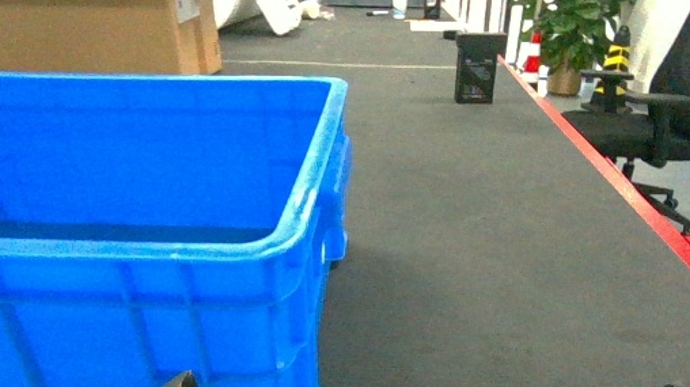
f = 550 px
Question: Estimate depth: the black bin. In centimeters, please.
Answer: From the lens, the black bin is about 108.3 cm away.

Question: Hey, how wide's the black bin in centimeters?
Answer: The width across the black bin works out to 7.9 cm.

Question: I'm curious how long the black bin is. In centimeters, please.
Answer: Taking its longest dimension, the black bin measures about 13.3 cm.

